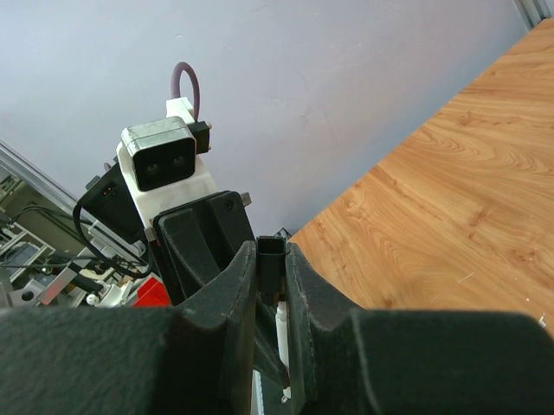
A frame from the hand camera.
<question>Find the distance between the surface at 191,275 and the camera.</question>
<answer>Approx. 0.207 meters.</answer>
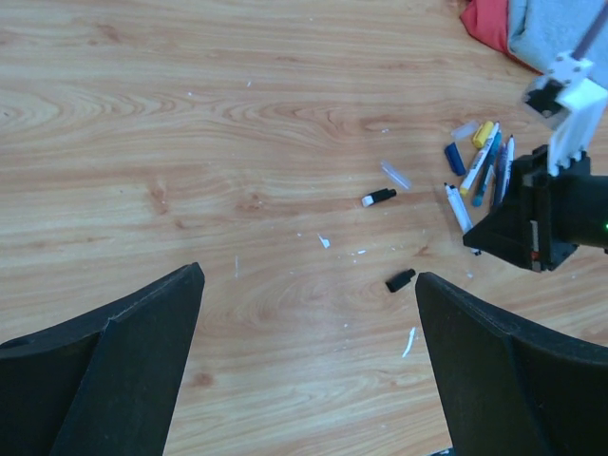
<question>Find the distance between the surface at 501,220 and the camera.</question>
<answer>Approx. 0.348 meters.</answer>
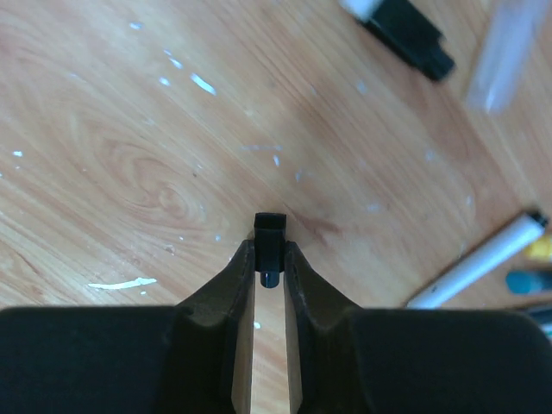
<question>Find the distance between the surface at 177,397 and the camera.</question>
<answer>Approx. 0.037 meters.</answer>
